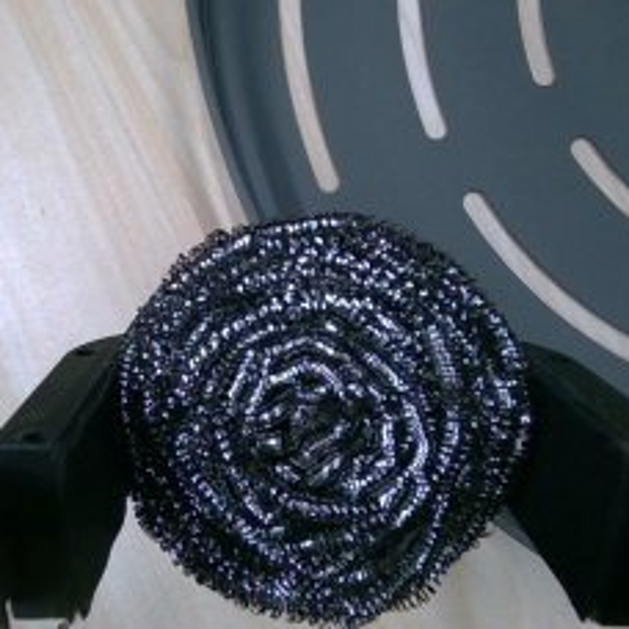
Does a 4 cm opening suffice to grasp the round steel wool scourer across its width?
No.

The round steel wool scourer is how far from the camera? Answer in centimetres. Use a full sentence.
From the lens, the round steel wool scourer is about 7.7 cm away.

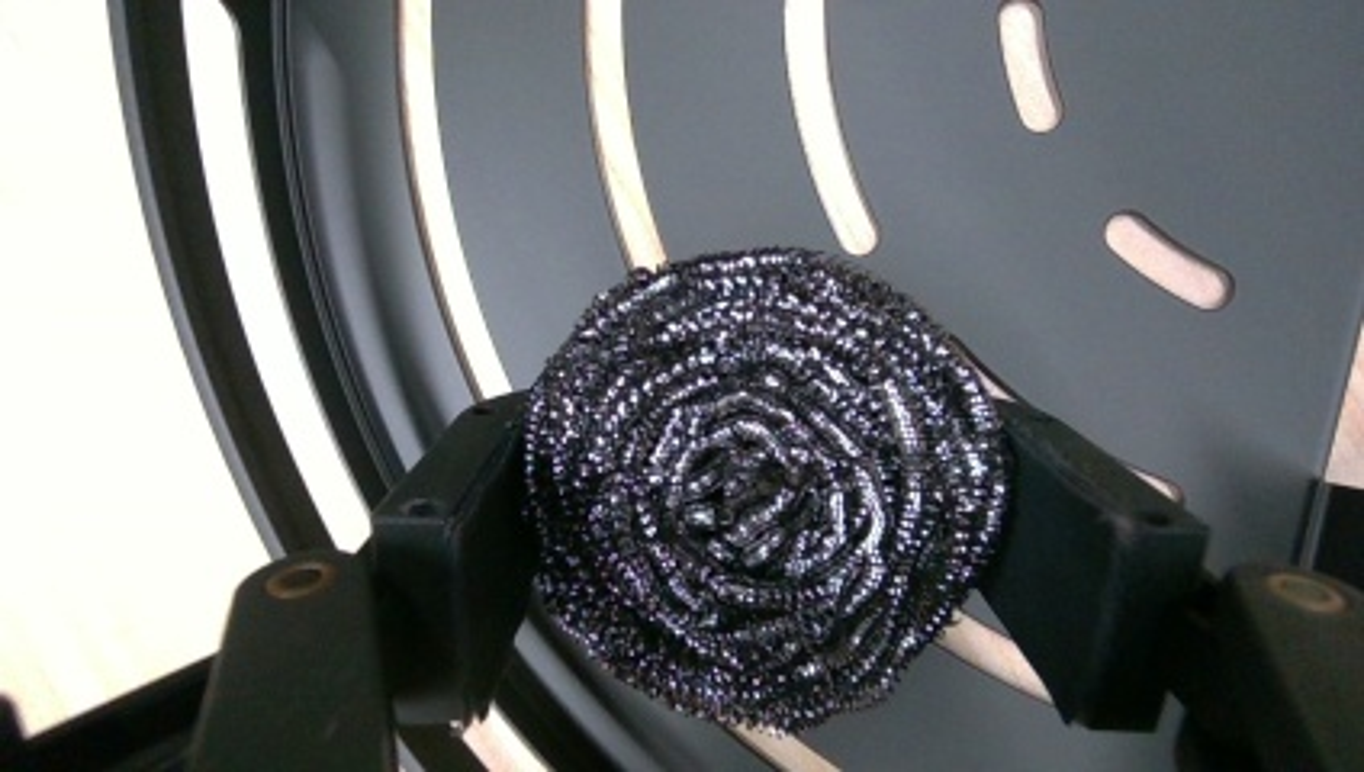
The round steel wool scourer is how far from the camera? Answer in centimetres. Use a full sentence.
From the lens, the round steel wool scourer is about 7.7 cm away.

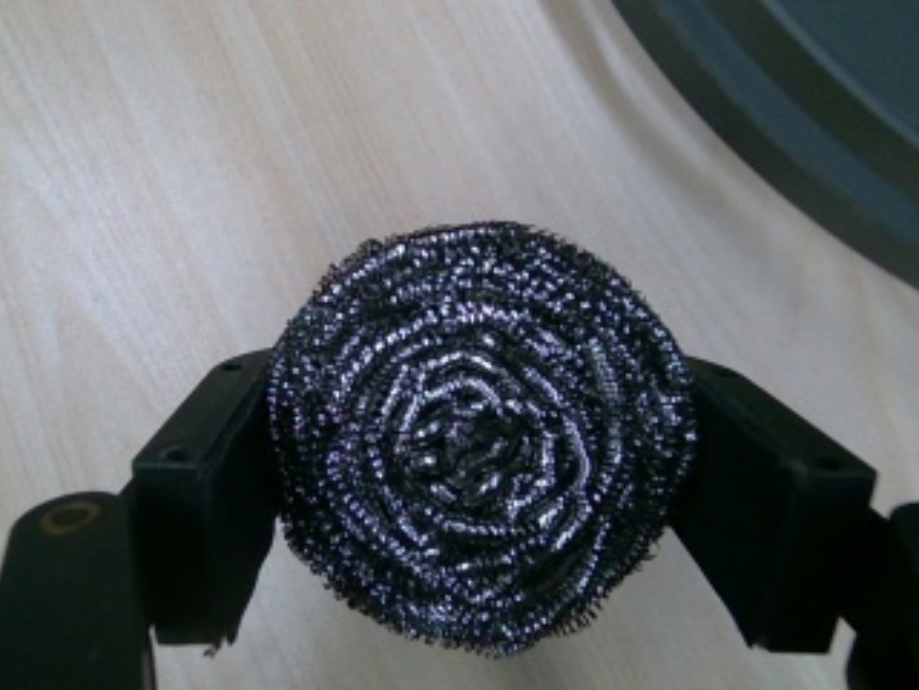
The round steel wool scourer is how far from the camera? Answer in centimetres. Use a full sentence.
From the lens, the round steel wool scourer is about 7.7 cm away.

